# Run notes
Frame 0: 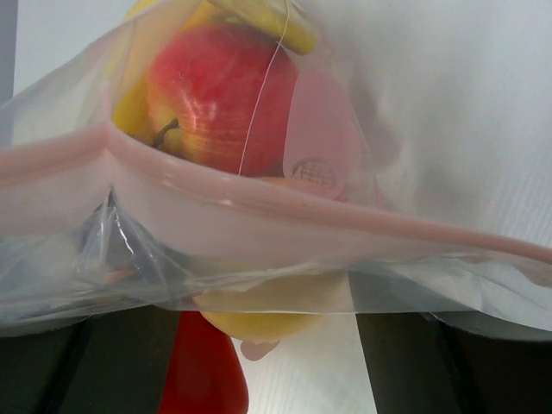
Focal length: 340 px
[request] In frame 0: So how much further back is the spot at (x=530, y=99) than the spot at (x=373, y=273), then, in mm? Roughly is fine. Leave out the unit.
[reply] 20
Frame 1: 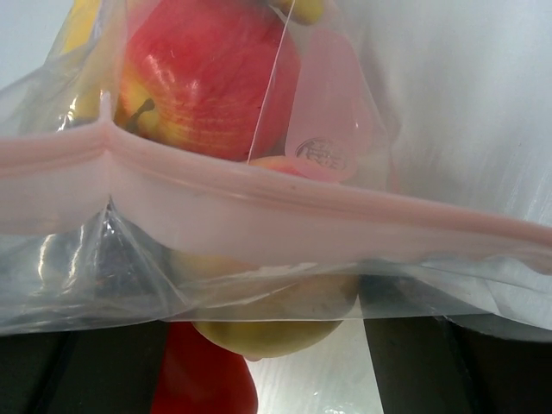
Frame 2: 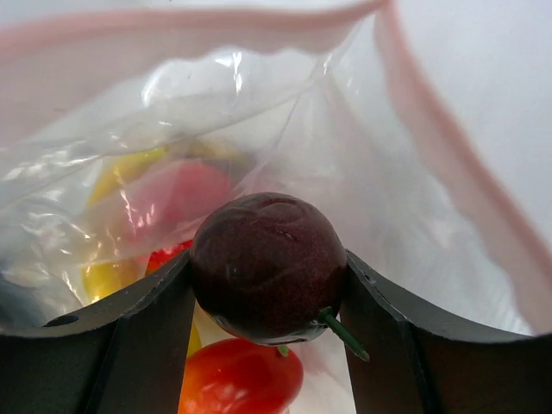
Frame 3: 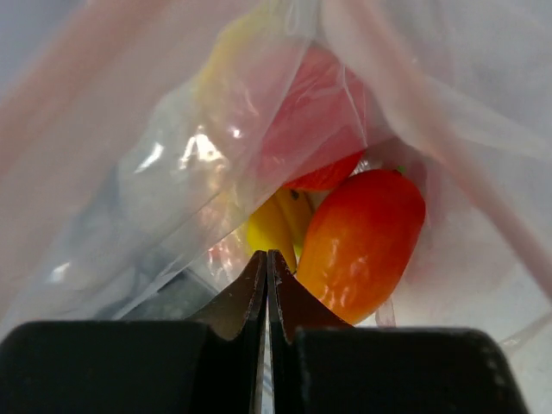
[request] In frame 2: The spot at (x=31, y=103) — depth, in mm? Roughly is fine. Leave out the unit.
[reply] 248
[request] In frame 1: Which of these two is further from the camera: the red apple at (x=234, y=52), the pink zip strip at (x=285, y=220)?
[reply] red apple
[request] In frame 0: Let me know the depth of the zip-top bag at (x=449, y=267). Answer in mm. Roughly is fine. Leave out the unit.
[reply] 153
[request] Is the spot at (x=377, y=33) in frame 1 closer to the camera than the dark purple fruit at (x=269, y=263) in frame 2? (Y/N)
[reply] N
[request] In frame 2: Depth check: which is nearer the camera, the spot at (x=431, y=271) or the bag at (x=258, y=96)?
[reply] spot at (x=431, y=271)
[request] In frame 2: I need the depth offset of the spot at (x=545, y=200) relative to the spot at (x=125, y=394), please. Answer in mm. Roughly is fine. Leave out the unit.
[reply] 112
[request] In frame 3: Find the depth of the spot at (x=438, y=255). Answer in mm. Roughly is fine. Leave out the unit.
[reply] 191
